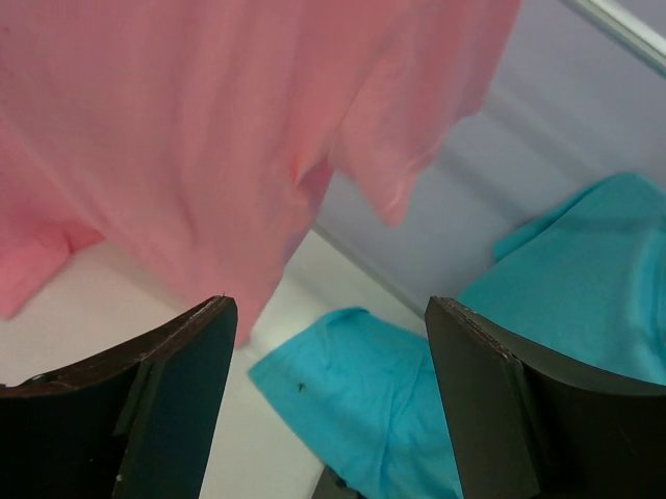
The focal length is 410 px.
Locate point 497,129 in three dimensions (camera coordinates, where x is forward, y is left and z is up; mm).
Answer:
(558, -231, 162)

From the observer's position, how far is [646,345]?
1.207ft

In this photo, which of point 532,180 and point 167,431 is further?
point 532,180

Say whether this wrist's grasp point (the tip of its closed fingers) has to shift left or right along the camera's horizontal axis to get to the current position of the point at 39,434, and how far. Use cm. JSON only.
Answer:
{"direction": "left", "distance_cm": 3.8}

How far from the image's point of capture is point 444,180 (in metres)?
0.633

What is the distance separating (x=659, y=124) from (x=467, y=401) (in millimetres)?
536

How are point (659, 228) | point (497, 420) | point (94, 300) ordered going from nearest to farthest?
1. point (497, 420)
2. point (659, 228)
3. point (94, 300)

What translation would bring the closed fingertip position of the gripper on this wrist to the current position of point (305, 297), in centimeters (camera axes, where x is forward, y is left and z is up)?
(52.8, 4.0, -6.2)

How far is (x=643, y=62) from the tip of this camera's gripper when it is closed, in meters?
0.314

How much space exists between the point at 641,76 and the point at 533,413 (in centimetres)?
54.6

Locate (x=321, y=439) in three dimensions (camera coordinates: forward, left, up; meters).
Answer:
(0.548, 0.011, -0.257)

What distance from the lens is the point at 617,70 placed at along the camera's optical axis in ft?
1.517

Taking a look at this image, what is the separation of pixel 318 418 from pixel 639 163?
0.528 metres

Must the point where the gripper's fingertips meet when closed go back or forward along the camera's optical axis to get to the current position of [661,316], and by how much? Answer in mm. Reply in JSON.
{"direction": "forward", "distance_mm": 224}

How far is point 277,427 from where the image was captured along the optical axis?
537 millimetres

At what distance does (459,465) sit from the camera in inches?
4.48

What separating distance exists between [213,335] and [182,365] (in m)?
0.026

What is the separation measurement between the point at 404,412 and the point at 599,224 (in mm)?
368

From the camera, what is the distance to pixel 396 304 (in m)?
0.759

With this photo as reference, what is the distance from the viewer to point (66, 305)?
51.0 cm

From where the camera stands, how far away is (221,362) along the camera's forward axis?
134 millimetres

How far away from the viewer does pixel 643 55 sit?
0.957ft

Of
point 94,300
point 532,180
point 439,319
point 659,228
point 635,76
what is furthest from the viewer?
point 532,180

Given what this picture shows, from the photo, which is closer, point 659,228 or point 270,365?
point 659,228

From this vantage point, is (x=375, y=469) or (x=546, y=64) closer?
(x=546, y=64)

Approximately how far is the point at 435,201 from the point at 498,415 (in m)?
0.599

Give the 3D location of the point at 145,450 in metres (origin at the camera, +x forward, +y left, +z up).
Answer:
(0.080, 0.036, -0.040)
